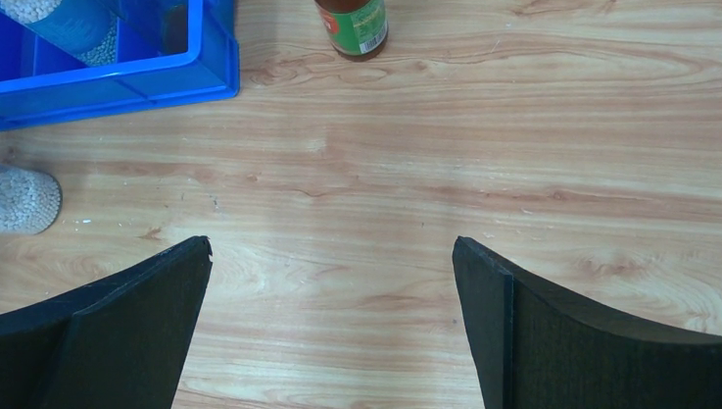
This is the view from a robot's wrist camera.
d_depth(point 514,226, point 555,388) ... 26.6 centimeters
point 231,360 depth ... 36.7 centimeters
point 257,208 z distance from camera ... 38.0 centimeters
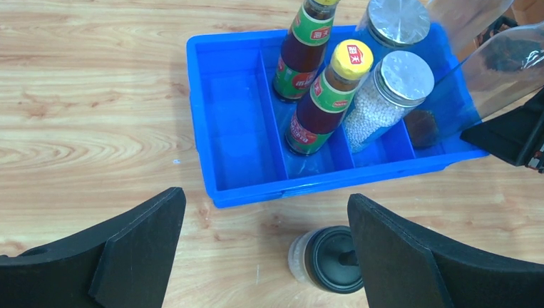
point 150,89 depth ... 42.5 centimeters
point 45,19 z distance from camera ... 43.4 centimeters
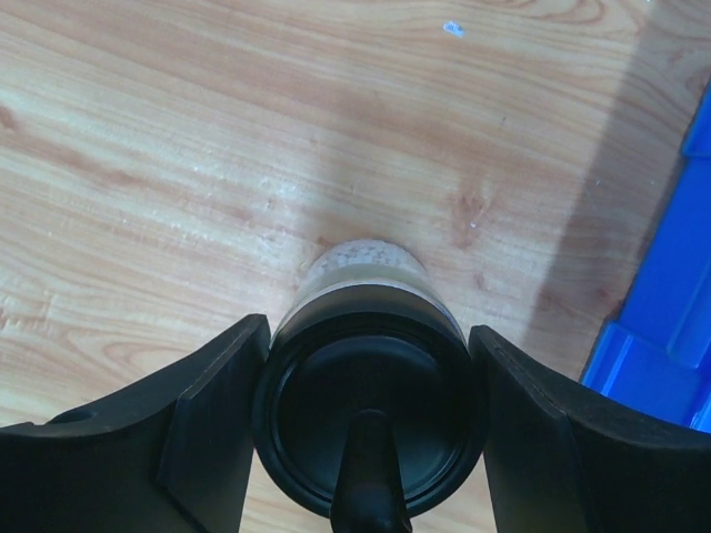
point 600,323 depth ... 22.8 centimeters
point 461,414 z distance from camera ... 12.0 centimeters
